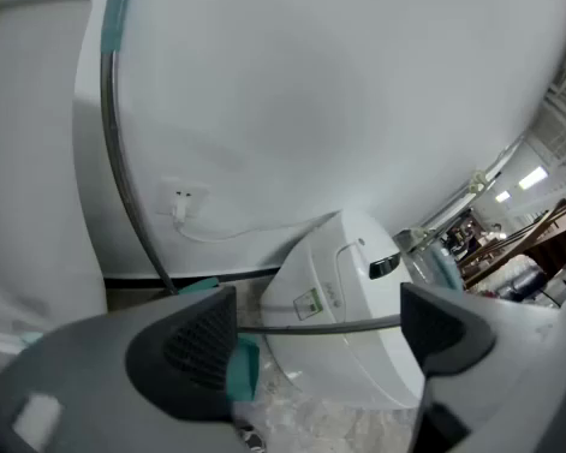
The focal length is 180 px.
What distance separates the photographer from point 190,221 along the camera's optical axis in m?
0.36

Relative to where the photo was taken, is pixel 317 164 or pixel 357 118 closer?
pixel 357 118

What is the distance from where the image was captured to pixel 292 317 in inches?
20.02

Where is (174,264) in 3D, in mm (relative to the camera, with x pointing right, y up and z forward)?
(-304, -112, 486)

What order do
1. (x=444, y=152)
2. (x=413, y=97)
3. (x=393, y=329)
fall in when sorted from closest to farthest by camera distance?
(x=413, y=97)
(x=393, y=329)
(x=444, y=152)

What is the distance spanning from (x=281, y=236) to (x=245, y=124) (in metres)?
0.38

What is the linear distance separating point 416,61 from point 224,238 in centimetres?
55.4

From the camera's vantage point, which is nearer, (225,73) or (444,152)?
(225,73)

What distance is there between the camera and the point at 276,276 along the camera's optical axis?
619 millimetres

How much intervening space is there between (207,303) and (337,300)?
389 mm

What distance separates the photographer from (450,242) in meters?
3.27

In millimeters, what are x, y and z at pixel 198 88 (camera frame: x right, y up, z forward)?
(-101, 150, 163)

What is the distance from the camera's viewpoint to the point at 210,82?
0.16 metres

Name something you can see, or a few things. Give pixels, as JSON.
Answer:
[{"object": "rod", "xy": [313, 329]}]

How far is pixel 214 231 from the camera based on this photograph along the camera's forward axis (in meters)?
0.42

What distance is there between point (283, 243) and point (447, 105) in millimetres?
639

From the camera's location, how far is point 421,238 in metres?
1.37

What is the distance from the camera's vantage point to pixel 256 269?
72.9cm
